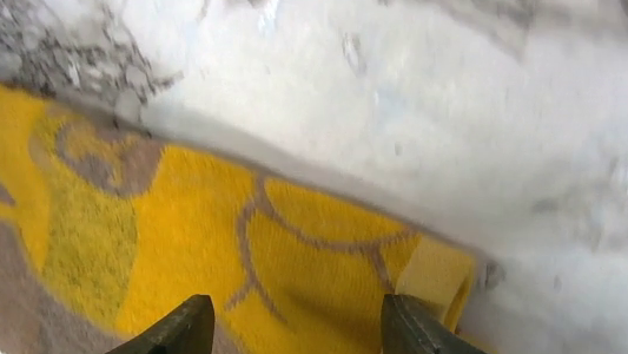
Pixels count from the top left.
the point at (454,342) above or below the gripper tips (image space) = below
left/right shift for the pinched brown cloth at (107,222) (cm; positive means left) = +8
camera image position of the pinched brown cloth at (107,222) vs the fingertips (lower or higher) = higher
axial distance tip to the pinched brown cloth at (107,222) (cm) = 5
